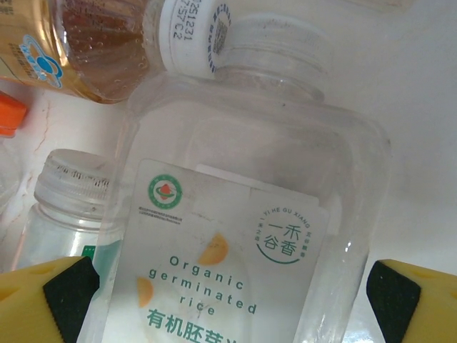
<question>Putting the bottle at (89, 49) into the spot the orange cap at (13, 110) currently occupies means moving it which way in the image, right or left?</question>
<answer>left</answer>
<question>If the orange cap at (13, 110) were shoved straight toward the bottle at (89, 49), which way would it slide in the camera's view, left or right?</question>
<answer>right</answer>
